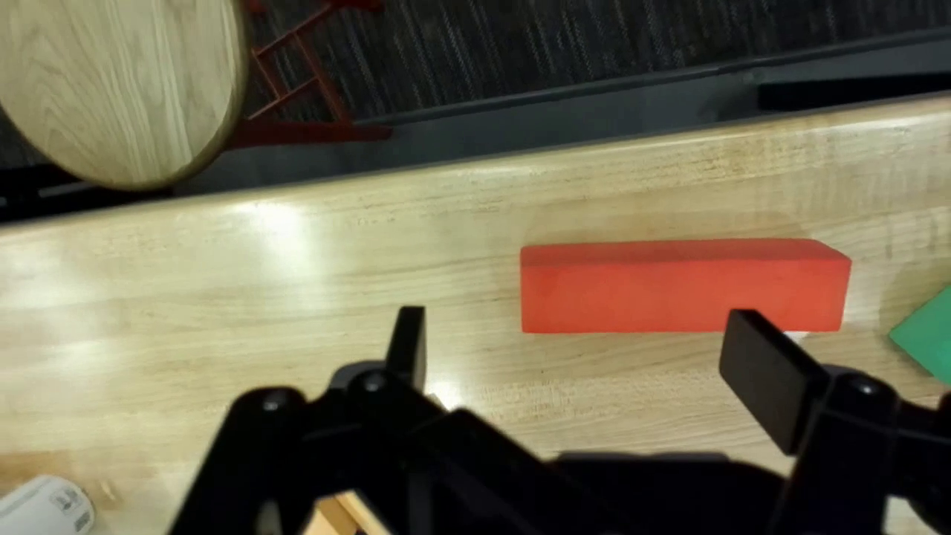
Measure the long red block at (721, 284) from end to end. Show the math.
Actual size ≈ 15.0 cm
Edge pixels: (520, 286), (848, 284)
Size in pixels = √((848 − 520)² + (286 − 284)²) = 328 px
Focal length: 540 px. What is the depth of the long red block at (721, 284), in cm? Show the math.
Depth = focal length × actual size ÷ size in pixels = 540 × 15.0 ÷ 328 = 24.7 cm
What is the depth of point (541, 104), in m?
1.27
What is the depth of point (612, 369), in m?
0.32
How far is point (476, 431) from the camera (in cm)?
9.2
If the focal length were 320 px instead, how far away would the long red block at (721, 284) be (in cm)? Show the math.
Depth = focal length × actual size ÷ size in pixels = 320 × 15.0 ÷ 328 = 14.6 cm
